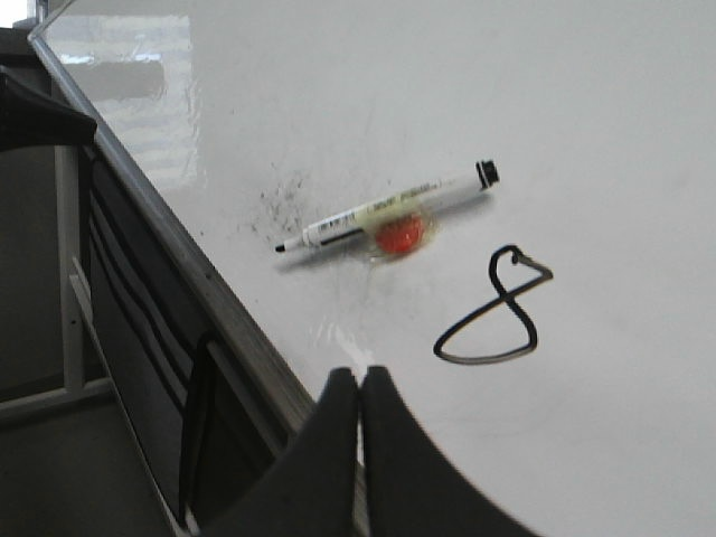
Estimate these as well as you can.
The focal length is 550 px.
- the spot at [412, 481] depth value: 72 millimetres
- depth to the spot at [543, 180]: 289 millimetres
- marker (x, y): [392, 206]
